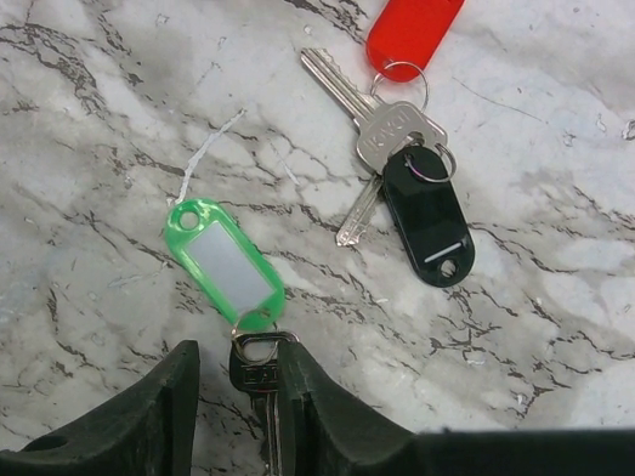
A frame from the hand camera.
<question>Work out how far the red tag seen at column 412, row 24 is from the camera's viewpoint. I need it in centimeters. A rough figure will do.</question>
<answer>16 cm.</answer>
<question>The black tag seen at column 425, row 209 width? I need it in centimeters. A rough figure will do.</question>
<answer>2 cm.</answer>
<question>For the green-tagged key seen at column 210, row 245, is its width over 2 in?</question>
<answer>No.</answer>
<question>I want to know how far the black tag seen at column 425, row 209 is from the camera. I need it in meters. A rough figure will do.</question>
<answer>0.16 m.</answer>
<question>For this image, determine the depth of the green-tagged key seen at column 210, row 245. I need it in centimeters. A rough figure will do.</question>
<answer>15 cm.</answer>
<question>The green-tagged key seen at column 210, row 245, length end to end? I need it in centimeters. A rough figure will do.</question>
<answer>5 cm.</answer>
